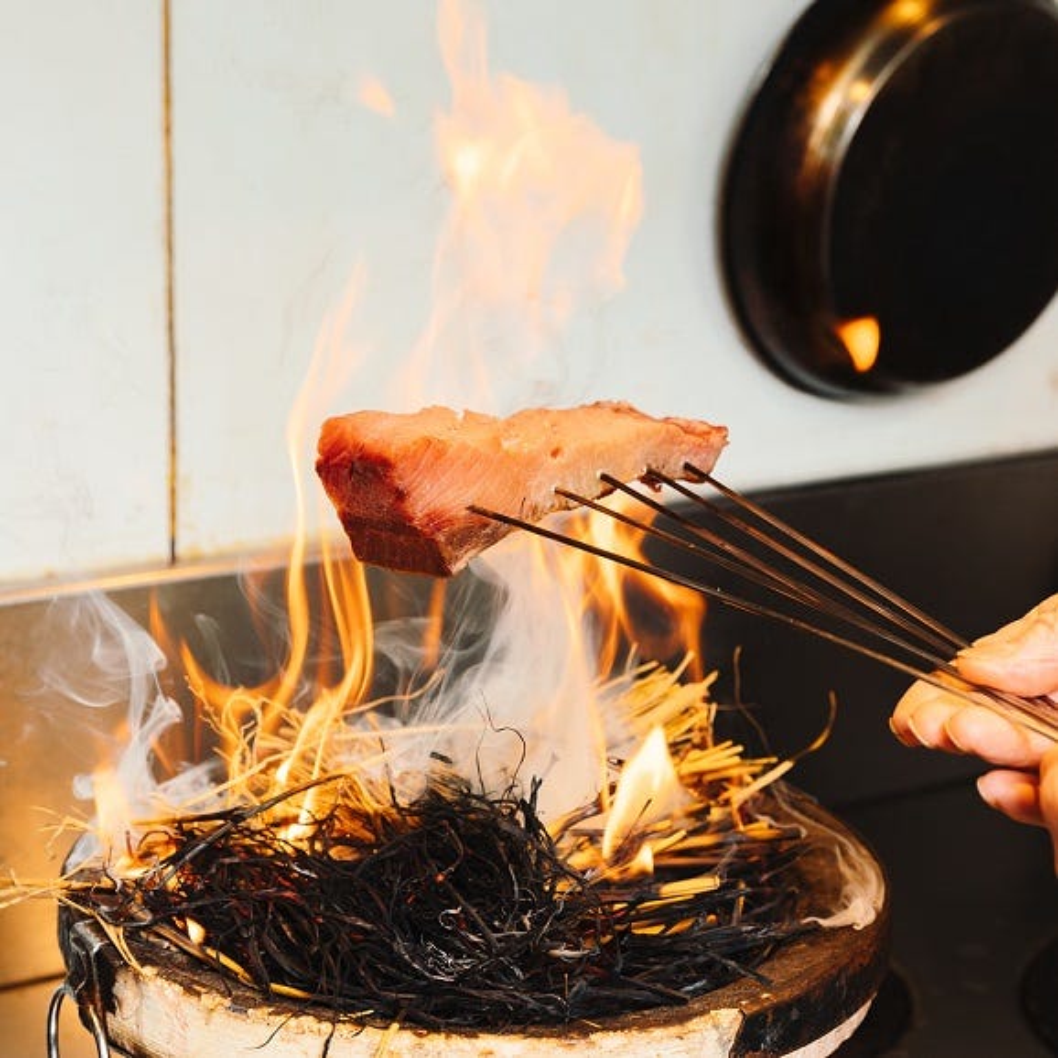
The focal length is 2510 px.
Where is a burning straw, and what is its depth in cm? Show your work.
Pixel: (480, 886)
Opposite edges: (68, 903), (798, 864)
Span in pixels = sqrt((798 - 68)^2 + (903 - 864)^2) = 731 px
Physical span: about 29.3 cm
Distance from the camera = focal length * physical span / span in pixels = 2510 * 29.3 / 731 = 100.6 cm
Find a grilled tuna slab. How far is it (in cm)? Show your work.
Pixel: (485, 471)
Opposite edges: (332, 496), (723, 431)
Span in pixels = sqrt((723 - 332)^2 + (496 - 431)^2) = 396 px
Physical span: about 14.8 cm
Distance from the camera = focal length * physical span / span in pixels = 2510 * 14.8 / 396 = 93.8 cm
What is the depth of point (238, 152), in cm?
112.6
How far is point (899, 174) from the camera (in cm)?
130.8
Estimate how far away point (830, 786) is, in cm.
142.0
